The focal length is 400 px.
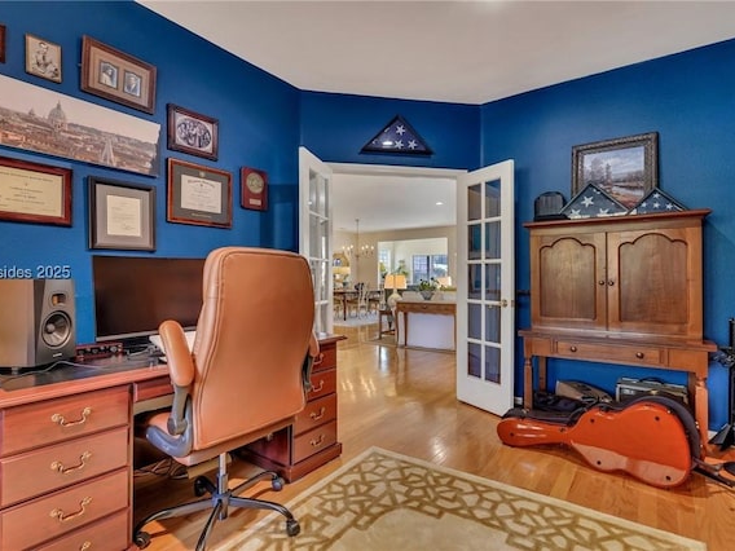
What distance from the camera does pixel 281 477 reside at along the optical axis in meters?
2.19

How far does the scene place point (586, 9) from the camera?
2243 millimetres

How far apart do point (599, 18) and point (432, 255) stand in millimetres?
9778

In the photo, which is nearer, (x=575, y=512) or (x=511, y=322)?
(x=575, y=512)

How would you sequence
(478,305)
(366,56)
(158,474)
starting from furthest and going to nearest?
(478,305), (366,56), (158,474)

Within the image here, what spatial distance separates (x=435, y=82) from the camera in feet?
10.3

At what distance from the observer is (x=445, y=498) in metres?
1.98

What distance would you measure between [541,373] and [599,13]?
8.17 ft

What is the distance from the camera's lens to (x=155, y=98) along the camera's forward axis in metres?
2.33

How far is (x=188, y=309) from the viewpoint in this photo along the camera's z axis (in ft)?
7.19

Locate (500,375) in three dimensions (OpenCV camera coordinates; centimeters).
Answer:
(108, 82, 320)

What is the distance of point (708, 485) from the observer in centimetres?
205

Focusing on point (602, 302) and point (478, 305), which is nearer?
point (602, 302)

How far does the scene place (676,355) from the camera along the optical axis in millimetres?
2357

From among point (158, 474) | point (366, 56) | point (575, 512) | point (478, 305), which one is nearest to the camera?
point (575, 512)

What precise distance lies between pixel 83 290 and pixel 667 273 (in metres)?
3.38

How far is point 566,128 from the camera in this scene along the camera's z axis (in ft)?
10.3

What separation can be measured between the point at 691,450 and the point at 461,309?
6.15 feet

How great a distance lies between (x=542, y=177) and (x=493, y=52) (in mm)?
1076

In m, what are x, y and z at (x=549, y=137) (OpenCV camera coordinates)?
(1.50, -1.13, 3.21)

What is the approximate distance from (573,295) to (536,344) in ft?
1.48

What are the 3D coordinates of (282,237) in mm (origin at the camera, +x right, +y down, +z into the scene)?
(-651, -296, 3125)

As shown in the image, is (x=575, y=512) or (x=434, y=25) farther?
(x=434, y=25)
